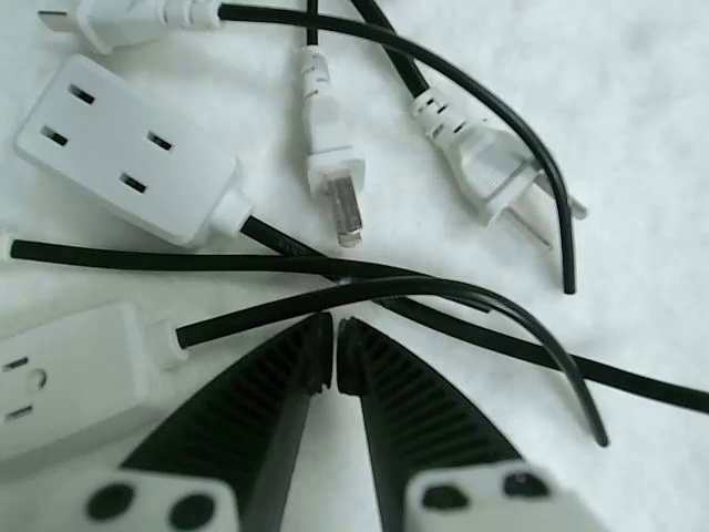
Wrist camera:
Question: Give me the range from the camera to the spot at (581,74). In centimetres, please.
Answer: 13.8

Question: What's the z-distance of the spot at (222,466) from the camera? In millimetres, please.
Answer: 83

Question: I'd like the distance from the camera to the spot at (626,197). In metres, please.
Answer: 0.135

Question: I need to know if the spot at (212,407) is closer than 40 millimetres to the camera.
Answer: No

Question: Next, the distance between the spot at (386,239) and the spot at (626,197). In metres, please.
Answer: 0.066

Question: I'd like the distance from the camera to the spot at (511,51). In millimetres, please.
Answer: 139

